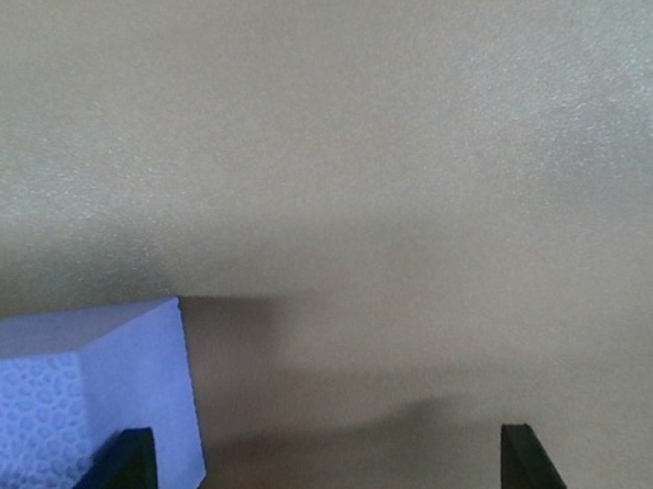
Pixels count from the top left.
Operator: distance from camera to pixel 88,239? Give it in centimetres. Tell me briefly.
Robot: In camera coordinates, pixel 88,239 has a depth of 19.3 cm.
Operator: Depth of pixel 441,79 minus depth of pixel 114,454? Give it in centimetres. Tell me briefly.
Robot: From the camera, pixel 441,79 is more distant than pixel 114,454 by 3.3 cm.
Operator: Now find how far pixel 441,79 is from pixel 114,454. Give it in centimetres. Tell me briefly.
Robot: Between pixel 114,454 and pixel 441,79, the distance is 13.3 cm.
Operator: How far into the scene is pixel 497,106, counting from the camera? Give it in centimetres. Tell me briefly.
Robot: Along the camera's viewing axis, pixel 497,106 is 17.1 cm out.
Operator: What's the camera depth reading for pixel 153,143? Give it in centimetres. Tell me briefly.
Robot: Looking through the camera, pixel 153,143 is about 18.7 cm away.
